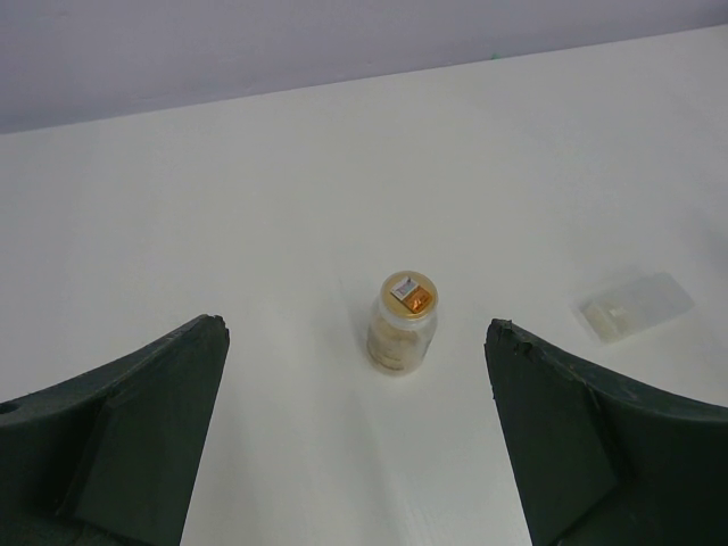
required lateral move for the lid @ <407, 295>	right
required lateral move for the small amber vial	right
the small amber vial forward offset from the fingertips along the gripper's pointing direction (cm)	8.5
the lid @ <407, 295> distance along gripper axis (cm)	10.1
